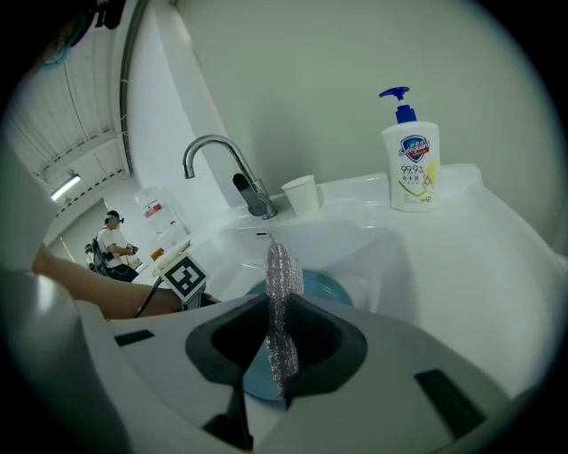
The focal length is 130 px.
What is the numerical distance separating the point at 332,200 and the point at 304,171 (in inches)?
8.79

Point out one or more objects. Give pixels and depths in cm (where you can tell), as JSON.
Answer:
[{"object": "plate", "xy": [328, 288], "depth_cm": 23.3}, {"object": "silver mesh scrubber", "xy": [282, 301]}]

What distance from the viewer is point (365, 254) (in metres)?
0.217

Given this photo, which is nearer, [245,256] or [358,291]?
[358,291]

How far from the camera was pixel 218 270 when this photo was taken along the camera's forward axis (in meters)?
0.472

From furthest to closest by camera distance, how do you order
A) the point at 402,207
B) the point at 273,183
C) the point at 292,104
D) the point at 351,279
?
the point at 273,183
the point at 292,104
the point at 351,279
the point at 402,207

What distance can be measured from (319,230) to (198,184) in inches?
25.47

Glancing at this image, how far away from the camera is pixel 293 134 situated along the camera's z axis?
16.16 inches

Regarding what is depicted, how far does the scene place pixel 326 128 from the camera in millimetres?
348

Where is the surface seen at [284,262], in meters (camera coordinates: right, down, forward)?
(0.003, 0.029, 0.108)

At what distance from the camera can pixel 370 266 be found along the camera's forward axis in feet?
0.693

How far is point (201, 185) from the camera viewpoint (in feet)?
1.939

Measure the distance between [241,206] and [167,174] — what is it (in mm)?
813

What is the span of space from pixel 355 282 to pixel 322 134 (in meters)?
0.423

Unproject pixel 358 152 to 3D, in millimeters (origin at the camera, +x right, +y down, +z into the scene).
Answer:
(235, -225, 340)

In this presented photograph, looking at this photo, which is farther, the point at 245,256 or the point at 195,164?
the point at 195,164

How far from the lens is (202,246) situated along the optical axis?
49.0 cm

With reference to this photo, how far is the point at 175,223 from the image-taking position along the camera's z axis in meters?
1.157
